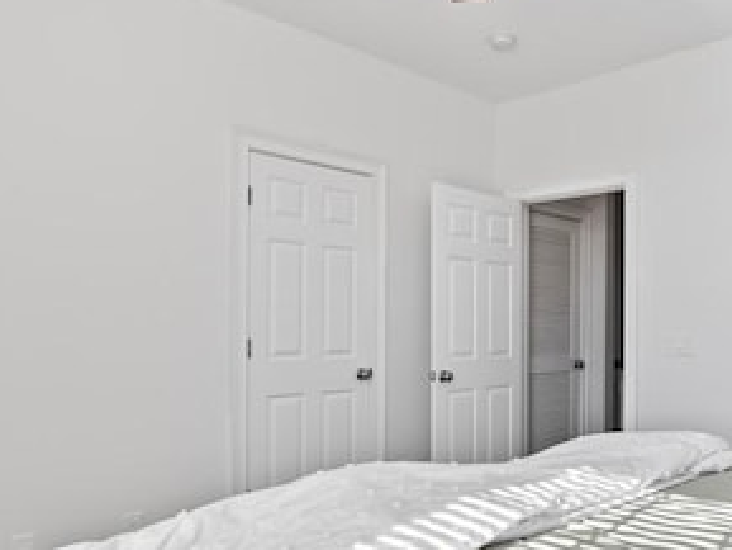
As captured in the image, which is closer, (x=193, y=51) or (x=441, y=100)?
(x=193, y=51)

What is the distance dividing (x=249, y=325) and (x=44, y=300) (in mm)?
861

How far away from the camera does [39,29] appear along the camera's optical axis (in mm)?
3053

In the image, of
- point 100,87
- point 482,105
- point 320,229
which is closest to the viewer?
point 100,87

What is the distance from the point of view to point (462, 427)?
13.1ft

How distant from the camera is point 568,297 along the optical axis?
5.10 metres

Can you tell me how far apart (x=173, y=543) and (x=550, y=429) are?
3821 millimetres

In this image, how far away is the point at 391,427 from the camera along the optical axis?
12.8ft

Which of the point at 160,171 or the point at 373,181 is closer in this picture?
the point at 160,171

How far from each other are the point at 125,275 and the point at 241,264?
1.73ft

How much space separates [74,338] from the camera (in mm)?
3018

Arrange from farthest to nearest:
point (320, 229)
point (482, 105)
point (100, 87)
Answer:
1. point (482, 105)
2. point (320, 229)
3. point (100, 87)

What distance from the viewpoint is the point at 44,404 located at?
2.93 m

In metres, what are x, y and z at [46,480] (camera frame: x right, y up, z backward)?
(-1.21, -0.82, -2.90)

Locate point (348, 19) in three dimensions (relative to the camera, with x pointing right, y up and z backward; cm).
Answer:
(-5, 122, -357)

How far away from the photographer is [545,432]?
15.8 ft

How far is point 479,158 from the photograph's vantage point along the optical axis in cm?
450

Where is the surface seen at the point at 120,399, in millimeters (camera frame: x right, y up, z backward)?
(-996, -537, -3096)

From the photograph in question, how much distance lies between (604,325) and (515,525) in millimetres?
3805

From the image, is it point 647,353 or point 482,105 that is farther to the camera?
point 482,105

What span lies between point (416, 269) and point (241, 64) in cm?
140

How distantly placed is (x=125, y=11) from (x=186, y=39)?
0.85 feet

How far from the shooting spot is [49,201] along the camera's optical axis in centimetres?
302
